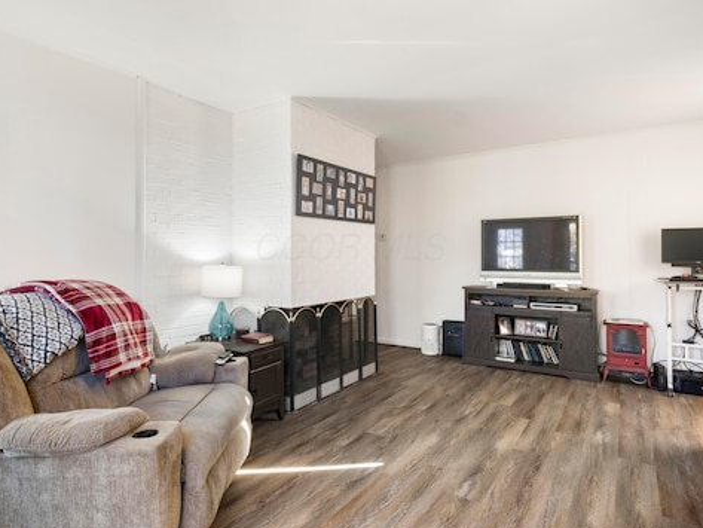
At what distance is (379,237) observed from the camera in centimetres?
589

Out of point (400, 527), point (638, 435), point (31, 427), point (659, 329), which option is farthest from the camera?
point (659, 329)

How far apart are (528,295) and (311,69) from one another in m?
3.21

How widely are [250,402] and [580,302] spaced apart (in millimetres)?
3493

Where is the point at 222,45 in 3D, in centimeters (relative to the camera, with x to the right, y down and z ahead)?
(-82, -139, 249)

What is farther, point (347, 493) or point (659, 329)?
point (659, 329)

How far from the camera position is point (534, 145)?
4742mm

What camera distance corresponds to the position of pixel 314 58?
2.66 meters

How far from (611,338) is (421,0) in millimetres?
3698

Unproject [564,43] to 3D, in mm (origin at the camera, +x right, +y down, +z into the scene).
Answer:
(1319, -1371, 2452)

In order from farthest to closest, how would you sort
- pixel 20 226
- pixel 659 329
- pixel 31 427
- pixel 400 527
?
pixel 659 329 → pixel 20 226 → pixel 400 527 → pixel 31 427

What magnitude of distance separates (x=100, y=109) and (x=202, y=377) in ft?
6.42

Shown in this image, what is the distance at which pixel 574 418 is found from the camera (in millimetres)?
3170

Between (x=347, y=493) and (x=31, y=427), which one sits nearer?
(x=31, y=427)

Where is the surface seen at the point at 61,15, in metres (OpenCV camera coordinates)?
(-1.62, -1.39, 2.19)

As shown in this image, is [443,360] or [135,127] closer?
[135,127]

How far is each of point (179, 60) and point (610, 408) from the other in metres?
4.25

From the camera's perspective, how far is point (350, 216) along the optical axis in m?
3.96

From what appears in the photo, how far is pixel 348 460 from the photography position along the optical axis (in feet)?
8.30

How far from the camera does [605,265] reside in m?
4.41

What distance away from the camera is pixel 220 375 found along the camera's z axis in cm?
249

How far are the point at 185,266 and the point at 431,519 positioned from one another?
2.51 meters

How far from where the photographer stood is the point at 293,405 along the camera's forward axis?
331 centimetres
